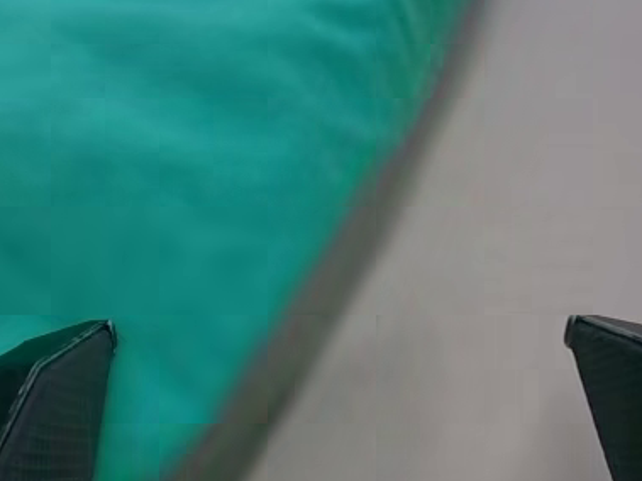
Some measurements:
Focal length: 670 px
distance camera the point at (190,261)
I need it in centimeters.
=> Approx. 11.7 centimeters
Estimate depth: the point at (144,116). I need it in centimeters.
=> Approx. 11.9 centimeters
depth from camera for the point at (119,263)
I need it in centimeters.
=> Approx. 10.9 centimeters
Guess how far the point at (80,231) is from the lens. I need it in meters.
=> Approx. 0.105 meters
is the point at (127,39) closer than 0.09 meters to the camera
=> Nope
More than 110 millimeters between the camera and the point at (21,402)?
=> Nope
